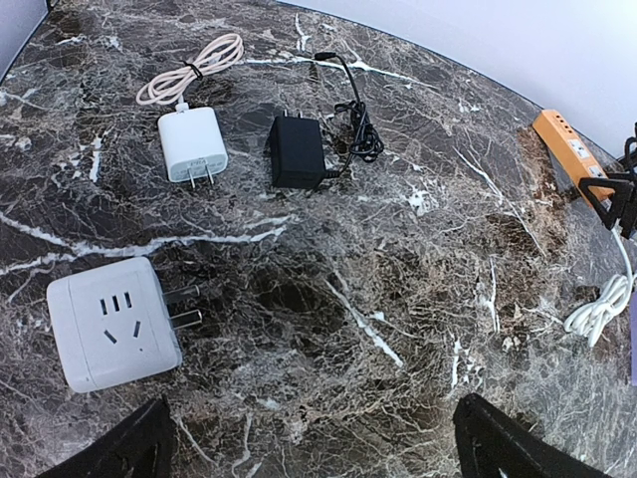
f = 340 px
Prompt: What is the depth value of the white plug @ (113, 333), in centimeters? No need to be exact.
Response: 13 centimeters

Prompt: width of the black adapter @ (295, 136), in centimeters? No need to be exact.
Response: 4 centimeters

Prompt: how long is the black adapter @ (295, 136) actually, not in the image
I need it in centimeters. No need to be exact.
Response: 5 centimeters

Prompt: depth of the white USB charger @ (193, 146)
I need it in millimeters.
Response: 210 millimeters

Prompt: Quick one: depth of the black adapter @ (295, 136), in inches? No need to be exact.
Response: 9 inches

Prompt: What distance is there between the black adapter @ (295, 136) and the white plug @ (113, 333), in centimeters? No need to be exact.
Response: 18 centimeters

